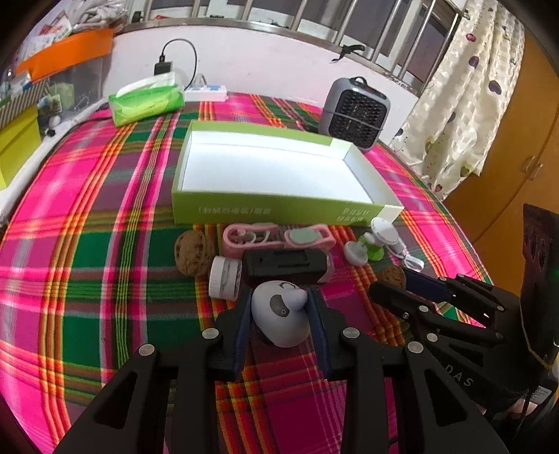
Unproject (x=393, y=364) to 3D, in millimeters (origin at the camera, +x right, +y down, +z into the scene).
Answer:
(42, 46, 60)

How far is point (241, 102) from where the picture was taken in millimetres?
424

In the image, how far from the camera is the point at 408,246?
23.7 cm

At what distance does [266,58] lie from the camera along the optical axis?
0.438 metres

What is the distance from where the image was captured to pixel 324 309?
93mm

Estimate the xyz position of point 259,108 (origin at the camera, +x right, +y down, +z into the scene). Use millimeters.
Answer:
(-44, -288, 417)

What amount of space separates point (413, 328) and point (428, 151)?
2.693 feet

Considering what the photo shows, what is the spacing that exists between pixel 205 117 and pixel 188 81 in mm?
282

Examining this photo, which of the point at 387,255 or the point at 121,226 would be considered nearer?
the point at 121,226

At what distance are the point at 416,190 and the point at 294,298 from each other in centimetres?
39.2

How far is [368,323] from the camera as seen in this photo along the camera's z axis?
156 mm

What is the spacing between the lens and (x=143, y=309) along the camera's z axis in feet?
0.387

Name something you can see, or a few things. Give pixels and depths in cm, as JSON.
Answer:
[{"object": "pale rounded gadget", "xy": [280, 311], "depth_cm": 10.5}]

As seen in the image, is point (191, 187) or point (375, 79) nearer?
point (191, 187)

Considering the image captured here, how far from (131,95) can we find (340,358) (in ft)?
1.429

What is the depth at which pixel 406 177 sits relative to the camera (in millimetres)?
390

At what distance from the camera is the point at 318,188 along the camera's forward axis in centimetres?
25.3

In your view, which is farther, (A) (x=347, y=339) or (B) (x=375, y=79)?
(B) (x=375, y=79)
